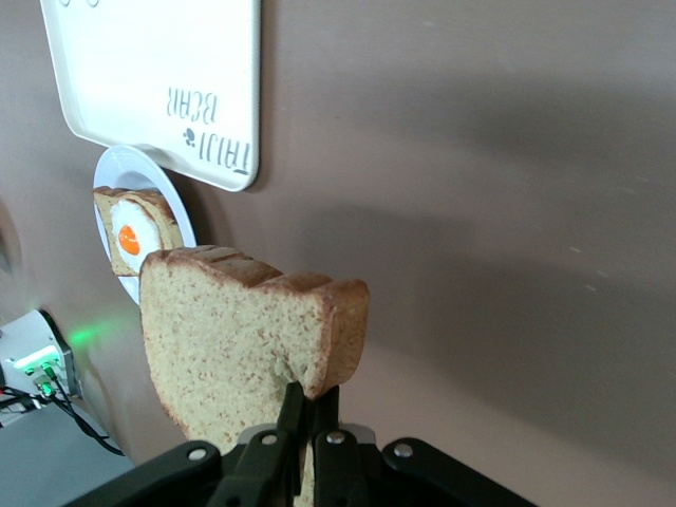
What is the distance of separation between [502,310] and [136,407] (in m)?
0.764

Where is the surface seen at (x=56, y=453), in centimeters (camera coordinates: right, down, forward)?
(-66.5, 46.5, 94.8)

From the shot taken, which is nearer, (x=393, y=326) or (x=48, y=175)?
(x=393, y=326)

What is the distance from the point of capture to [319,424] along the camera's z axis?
0.421 ft

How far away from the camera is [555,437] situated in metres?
0.281

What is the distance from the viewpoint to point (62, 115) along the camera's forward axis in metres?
0.592

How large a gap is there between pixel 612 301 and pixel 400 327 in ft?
0.492

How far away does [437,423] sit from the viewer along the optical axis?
0.339m

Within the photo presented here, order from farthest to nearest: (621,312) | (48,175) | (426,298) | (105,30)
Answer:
1. (48,175)
2. (105,30)
3. (426,298)
4. (621,312)

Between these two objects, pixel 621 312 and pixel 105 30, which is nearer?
pixel 621 312

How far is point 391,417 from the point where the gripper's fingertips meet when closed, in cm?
23.1

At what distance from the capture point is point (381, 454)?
0.370 ft

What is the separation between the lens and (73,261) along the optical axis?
750 mm

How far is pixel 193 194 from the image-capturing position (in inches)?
17.73

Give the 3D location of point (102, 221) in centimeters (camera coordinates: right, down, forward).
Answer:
(-26.9, -3.8, 45.9)

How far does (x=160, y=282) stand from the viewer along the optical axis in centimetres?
19.3

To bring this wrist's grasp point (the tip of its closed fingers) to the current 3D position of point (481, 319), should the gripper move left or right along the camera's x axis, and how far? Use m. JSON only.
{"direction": "right", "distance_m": 0.110}

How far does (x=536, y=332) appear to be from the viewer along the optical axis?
10.52 inches

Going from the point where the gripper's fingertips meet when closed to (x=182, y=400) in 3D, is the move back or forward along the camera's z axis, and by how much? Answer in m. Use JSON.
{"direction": "forward", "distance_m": 0.041}

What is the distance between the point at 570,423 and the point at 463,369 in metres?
0.077

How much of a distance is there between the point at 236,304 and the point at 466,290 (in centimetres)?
18.2

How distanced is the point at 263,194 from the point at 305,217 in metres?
0.053

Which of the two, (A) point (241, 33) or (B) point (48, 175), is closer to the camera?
(A) point (241, 33)

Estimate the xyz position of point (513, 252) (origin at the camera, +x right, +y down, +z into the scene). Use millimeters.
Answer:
(111, -1, 261)

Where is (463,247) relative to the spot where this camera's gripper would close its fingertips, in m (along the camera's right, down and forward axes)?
(0.095, -0.065, 0.117)

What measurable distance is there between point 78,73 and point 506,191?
553 mm

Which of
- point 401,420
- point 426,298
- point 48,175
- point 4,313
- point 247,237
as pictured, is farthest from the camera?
point 4,313
